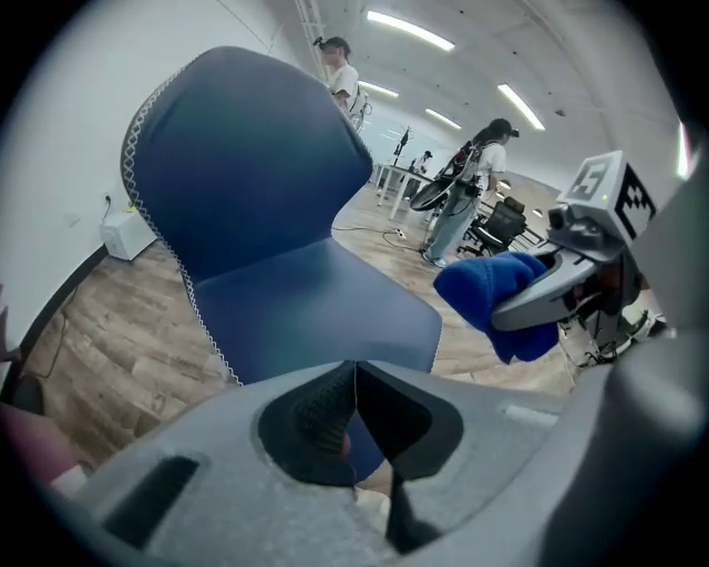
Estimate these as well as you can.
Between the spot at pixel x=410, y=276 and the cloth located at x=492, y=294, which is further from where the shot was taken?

The spot at pixel x=410, y=276 sits farther back.

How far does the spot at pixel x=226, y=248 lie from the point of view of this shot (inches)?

10.3 inches or so.

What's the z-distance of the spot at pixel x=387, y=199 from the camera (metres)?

The spot at pixel x=387, y=199 sits about 3.553 metres away.

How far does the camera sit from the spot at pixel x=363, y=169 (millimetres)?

The camera is 380 millimetres from the spot at pixel x=363, y=169.

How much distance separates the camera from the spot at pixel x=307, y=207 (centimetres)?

Approximately 35.7 centimetres.

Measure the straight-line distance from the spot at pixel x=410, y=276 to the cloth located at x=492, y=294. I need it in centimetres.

They're about 131.4 centimetres apart.

